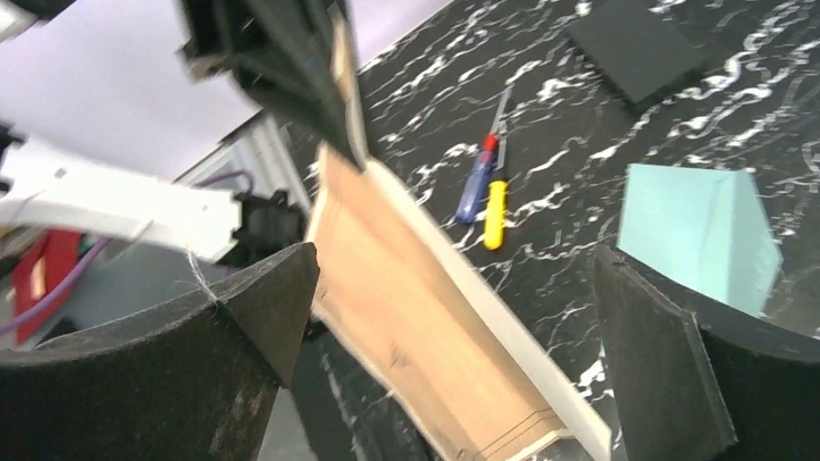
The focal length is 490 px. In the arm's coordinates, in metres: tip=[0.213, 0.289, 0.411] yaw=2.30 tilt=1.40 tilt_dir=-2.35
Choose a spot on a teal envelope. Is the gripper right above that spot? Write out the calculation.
Teal envelope: at (699, 229)
Spot straight below the gripper: (600, 401)
Offset right in the picture ≈ 0.123 m
Offset up in the picture ≈ 0.161 m
Picture right, in the arm's axes = (cos(yaw), sin(yaw)) = (cos(2.30), sin(2.30)) = (-0.666, 0.746)
Picture up, in the arm's axes = (-sin(yaw), cos(yaw)) = (-0.746, -0.666)
Move = offset right × picture right + offset up × picture up = 0.123 × (-0.666, 0.746) + 0.161 × (-0.746, -0.666) = (-0.202, -0.015) m
Target = tip + move = (0.213, 0.289) + (-0.202, -0.015) = (0.011, 0.274) m
Length of the move = √((-0.202)² + (-0.015)²) = 0.203 m
Lined up (within 0.02 m)? 0.203 ≥ 0.02, so no
